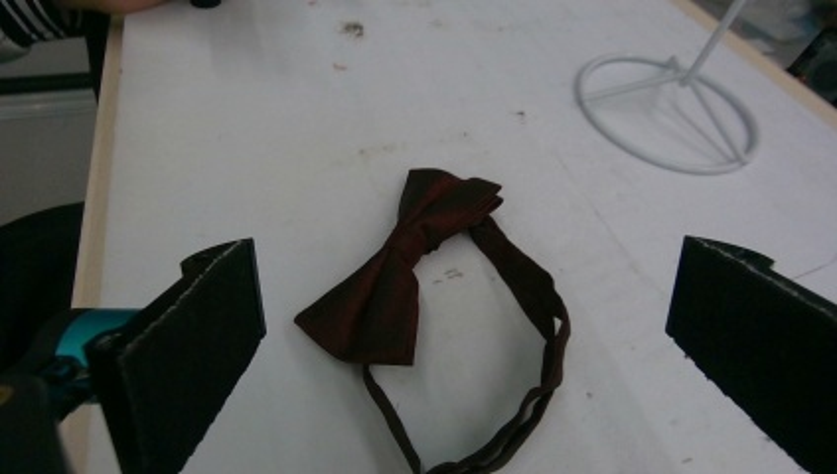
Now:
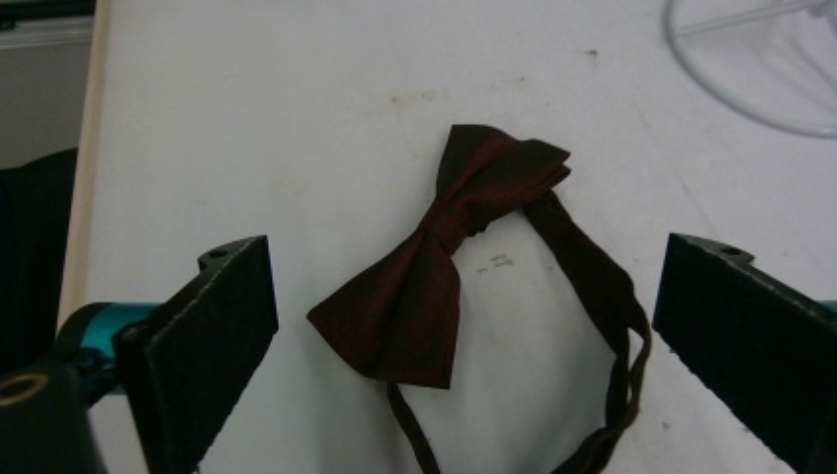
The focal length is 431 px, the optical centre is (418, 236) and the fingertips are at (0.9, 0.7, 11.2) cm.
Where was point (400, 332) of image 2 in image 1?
[371, 324]
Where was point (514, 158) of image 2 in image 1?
[459, 192]
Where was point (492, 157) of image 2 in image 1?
[442, 192]
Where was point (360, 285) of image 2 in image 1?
[338, 292]
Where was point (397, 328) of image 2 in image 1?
[369, 321]
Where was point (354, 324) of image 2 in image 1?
[334, 322]
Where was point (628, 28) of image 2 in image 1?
[548, 95]
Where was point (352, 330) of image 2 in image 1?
[332, 327]
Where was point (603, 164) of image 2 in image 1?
[532, 197]
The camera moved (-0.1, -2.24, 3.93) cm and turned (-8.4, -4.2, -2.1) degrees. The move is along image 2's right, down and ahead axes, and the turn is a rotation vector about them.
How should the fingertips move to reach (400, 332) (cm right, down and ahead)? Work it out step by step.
In image 1: (371, 324)
Lens distortion: small
Without the rotation = (371, 324) rotated by (8.4, 4.2, 2.1) degrees = (401, 258)
Parallax in y = 258 - 332 = -74 px
Pixels from centre = 258 - 236 = 22 px
Depth = (focal length × move down - pixels from centre × move ahead) / parallax = (431 × (-2.24) - 22 × 3.93) / (-74) = (-965.44 - 86.46) / (-74) = -1051.9 / (-74) = 14.2 cm
Right of the camera = (x - centre x) × depth / focal length = (400 - 418) × 14.2 / 431 = -0.6 cm
Down from the camera = (y - centre y) × depth / focal length = (332 - 236) × 14.2 / 431 = 3.2 cm
Offset = (right, down, depth) - fingertips = (-0.6, 3.2, 14.2) - (0.9, 0.7, 11.2) = (-1.5, 2.5, 3.0) cm
Is that point where the fingertips would close? no
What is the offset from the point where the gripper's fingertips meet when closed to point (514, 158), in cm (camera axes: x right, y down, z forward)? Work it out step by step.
In image 1: (459, 192)
Lens distortion: small
Without the rotation = (459, 192) rotated by (8.4, 4.2, 2.1) degrees = (496, 128)
Parallax in y = 128 - 158 = -30 px
Pixels from centre = 128 - 236 = -108 px
Depth = (focal length × move down - pixels from centre × move ahead) / parallax = (431 × (-2.24) - (-108) × 3.93) / (-30) = (-965.44 - (-424.44)) / (-30) = -541 / (-30) = 18.0 cm
Right of the camera = (x - centre x) × depth / focal length = (514 - 418) × 18.0 / 431 = 4.0 cm
Down from the camera = (y - centre y) × depth / focal length = (158 - 236) × 18.0 / 431 = -3.3 cm
Offset = (right, down, depth) - fingertips = (4.0, -3.3, 18.0) - (0.9, 0.7, 11.2) = (3.1, -4.0, 6.8) cm
Is that point where the fingertips would close? no
